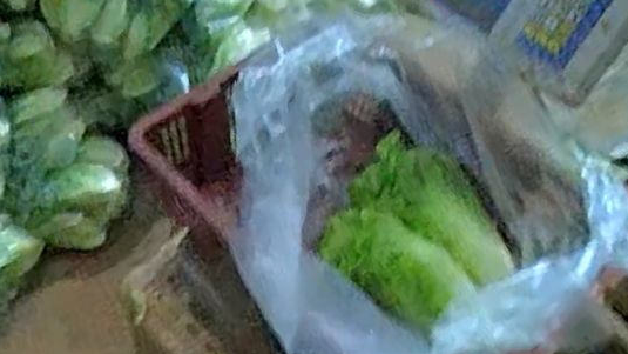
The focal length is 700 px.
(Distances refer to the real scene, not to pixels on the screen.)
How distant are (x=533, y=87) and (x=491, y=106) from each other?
0.049 meters

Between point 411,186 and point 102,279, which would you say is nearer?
point 411,186

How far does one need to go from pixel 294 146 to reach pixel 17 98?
3.193 feet

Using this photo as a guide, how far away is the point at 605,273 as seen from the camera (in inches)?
22.96

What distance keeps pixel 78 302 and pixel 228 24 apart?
676mm

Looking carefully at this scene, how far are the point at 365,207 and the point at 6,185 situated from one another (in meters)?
0.914

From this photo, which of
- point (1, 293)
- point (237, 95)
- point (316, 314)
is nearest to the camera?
point (316, 314)

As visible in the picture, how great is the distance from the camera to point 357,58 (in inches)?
27.74

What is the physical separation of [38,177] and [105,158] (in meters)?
0.141

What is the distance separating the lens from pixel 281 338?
561mm

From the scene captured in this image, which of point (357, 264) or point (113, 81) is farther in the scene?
point (113, 81)

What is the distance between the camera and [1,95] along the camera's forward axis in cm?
133.4

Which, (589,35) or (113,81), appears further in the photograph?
(113,81)

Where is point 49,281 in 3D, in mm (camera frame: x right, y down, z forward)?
(-557, 220, 1470)

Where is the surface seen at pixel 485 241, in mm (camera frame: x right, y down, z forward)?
(196, 73, 811)

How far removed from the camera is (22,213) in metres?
1.423

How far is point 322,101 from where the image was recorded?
681 millimetres

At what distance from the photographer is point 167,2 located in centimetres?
141.6

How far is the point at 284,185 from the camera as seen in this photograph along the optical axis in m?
0.610

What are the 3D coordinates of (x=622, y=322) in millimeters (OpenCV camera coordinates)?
(458, 215, 1064)

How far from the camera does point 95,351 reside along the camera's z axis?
1436 mm

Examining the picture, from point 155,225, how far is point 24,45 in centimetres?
45.0

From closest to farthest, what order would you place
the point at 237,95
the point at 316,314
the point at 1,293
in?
the point at 316,314
the point at 237,95
the point at 1,293
